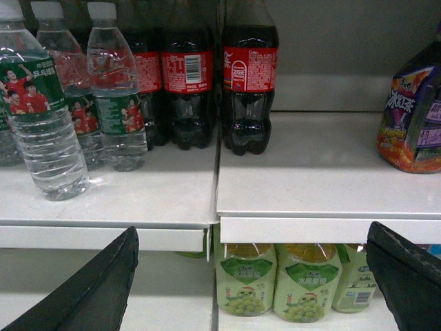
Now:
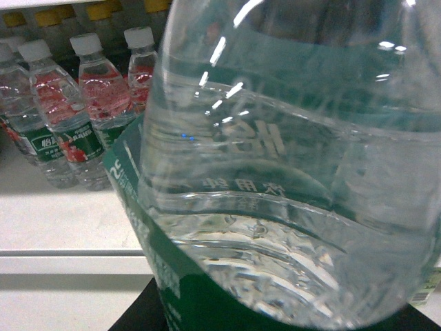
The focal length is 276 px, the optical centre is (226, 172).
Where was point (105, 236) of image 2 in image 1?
[41, 209]
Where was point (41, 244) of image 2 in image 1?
out of view
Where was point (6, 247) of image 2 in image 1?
out of view
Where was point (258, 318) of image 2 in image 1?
on the gripper
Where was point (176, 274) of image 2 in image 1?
on the gripper
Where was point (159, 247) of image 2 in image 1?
on the gripper
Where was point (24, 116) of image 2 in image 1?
out of view
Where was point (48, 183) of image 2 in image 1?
out of view
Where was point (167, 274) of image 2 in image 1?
on the gripper
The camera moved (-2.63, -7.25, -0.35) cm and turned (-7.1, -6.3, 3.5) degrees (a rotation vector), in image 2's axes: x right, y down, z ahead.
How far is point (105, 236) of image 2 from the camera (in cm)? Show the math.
Same point in image 1: (41, 209)
Lens distortion: small
Without the rotation = (41, 209) rotated by (7.1, 6.3, -3.5) degrees = (85, 183)
Parallax in y = 183 - 236 = -53 px
Pixels from centre = 183 - 172 = 11 px
Depth = (focal length * move down - pixels from centre * move ahead) / parallax = (276 * (-7.25) - 11 * (-0.35)) / (-53) = (-2001 - (-3.85)) / (-53) = -1997.15 / (-53) = 37.7 cm
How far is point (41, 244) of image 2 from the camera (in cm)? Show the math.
Same point in image 1: out of view, so can't triangulate
Estimated depth: about 37.4 cm
